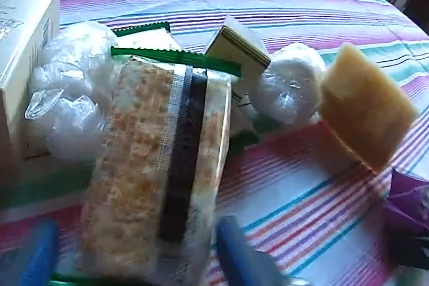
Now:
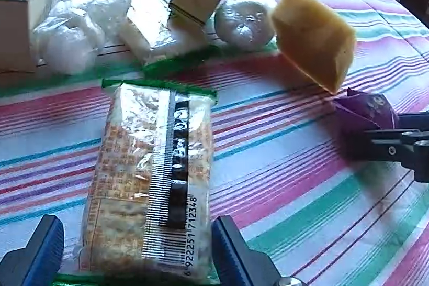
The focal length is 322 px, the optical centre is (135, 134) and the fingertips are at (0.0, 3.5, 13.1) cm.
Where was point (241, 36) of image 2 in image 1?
[284, 110]
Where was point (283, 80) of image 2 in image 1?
[326, 163]
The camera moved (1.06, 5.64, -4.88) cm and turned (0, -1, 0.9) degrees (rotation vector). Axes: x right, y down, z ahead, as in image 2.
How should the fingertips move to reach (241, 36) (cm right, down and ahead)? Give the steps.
In image 1: (284, 110)
Lens distortion: too large to triangulate
Estimated depth ~ 21.8 cm
Right of the camera ~ 7.7 cm
Down from the camera ~ -7.2 cm
Offset = (right, down, depth) - fingertips = (7.7, -7.2, 21.8) - (0.0, 3.5, 13.1) = (7.7, -10.7, 8.7) cm
If I closed now, would that point be between the fingertips? no
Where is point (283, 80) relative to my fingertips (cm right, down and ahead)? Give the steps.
In image 1: (326, 163)
Lens distortion: too large to triangulate
Estimated depth ~ 21.8 cm
Right of the camera ~ 10.9 cm
Down from the camera ~ -4.0 cm
Offset = (right, down, depth) - fingertips = (10.9, -4.0, 21.8) - (0.0, 3.5, 13.1) = (10.9, -7.5, 8.7) cm
If I closed now, would that point be between the fingertips? no
